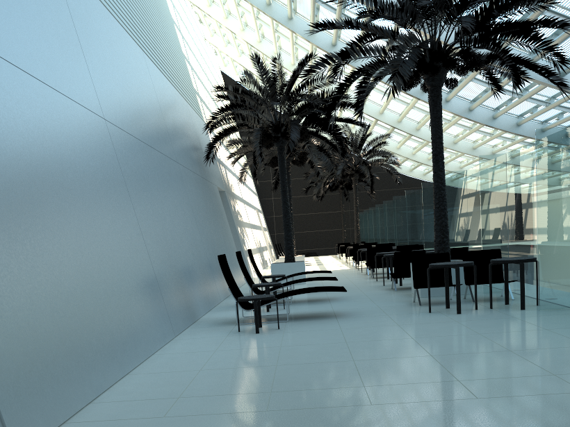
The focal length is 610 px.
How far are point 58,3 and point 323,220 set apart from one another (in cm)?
3484

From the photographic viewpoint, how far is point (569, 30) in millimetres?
10793

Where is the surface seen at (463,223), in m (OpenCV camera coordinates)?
(4.28, 0.25, 14.67)

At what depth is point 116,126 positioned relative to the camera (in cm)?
952

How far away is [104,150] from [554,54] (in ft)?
28.2

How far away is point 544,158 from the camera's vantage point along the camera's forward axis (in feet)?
29.7

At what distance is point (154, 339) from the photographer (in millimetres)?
7766

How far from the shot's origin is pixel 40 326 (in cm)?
482

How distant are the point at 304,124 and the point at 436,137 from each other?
626 cm

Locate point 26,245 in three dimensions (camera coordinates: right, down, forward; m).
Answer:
(-2.17, 0.27, 5.11)

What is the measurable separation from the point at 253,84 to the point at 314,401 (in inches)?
521

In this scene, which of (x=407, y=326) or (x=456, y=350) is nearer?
(x=456, y=350)

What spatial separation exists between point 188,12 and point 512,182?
2292cm

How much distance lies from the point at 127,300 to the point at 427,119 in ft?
73.9

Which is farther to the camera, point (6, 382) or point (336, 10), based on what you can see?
point (336, 10)

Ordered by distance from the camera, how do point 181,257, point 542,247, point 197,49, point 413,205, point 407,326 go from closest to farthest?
point 407,326
point 542,247
point 181,257
point 413,205
point 197,49

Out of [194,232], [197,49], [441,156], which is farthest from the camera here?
[197,49]

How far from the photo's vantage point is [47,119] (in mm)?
6667

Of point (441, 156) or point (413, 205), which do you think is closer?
point (441, 156)

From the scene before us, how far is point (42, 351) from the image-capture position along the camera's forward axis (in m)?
4.69

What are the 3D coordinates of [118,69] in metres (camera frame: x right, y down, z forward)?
(-2.87, -2.44, 11.01)

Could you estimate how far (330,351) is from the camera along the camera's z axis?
6.86m

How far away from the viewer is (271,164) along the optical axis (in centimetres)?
2402
